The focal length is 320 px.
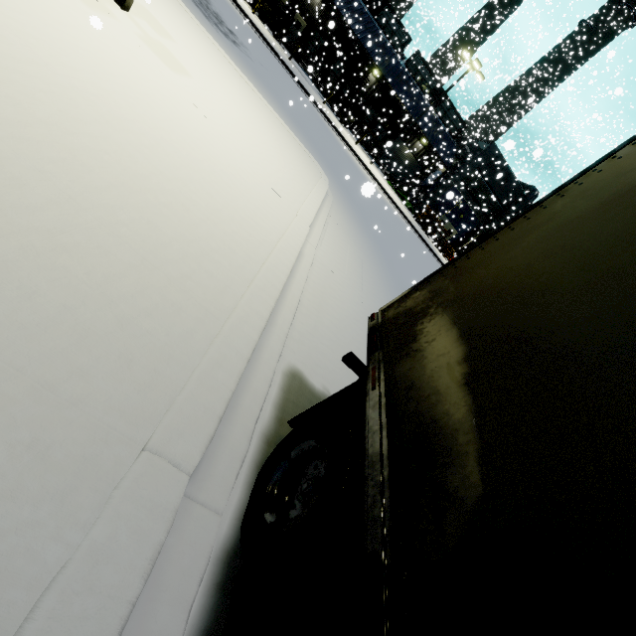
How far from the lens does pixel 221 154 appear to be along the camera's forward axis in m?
4.91

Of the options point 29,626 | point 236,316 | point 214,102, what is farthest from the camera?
point 214,102

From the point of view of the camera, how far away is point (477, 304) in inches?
82.4

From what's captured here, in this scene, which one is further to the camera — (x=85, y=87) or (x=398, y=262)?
(x=398, y=262)

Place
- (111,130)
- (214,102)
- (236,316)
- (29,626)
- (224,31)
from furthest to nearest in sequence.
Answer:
(224,31)
(214,102)
(111,130)
(236,316)
(29,626)

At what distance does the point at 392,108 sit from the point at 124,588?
4634 cm

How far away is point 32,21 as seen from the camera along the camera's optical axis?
323 centimetres

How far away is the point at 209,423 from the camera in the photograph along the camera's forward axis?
2.16m

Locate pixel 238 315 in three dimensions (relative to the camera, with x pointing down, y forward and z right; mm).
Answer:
(-24, 3049, -757)

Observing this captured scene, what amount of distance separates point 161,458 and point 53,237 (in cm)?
161

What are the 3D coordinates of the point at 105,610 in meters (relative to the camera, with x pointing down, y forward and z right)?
(1.22, 1.32, -0.88)

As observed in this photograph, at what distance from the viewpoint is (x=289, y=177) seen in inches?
277

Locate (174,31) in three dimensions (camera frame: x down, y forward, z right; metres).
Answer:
(-6.02, 6.67, -3.01)

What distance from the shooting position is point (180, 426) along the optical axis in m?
2.00

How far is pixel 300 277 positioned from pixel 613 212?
377 cm

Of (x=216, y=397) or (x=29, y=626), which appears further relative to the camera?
(x=216, y=397)

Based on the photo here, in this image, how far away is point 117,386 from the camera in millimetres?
1880

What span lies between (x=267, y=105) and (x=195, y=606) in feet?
35.9

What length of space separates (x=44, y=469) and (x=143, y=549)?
0.59m

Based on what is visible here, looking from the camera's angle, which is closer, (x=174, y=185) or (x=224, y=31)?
(x=174, y=185)

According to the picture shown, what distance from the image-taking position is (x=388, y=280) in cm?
974

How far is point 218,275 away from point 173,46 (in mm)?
5874

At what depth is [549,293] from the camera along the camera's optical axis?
1722 mm
